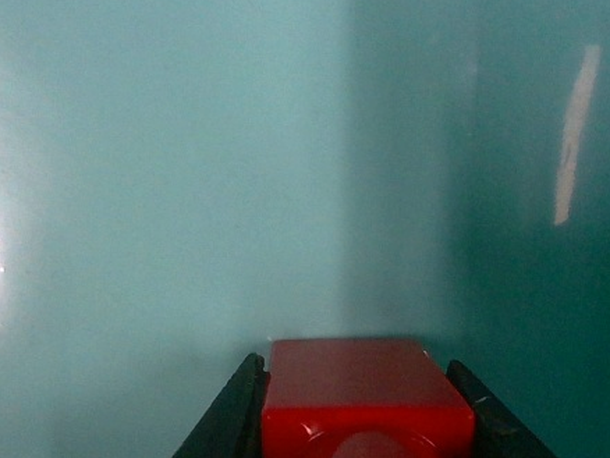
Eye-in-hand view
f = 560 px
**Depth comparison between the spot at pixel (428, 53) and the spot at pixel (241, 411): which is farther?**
The spot at pixel (428, 53)

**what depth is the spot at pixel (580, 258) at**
11.2 cm

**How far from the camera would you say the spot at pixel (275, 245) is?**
10.7 cm

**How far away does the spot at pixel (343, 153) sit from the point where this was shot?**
10.8 cm

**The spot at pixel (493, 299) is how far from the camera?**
11.2 cm

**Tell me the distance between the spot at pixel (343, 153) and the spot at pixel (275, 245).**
2.2 cm

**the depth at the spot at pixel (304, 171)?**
10.7 cm

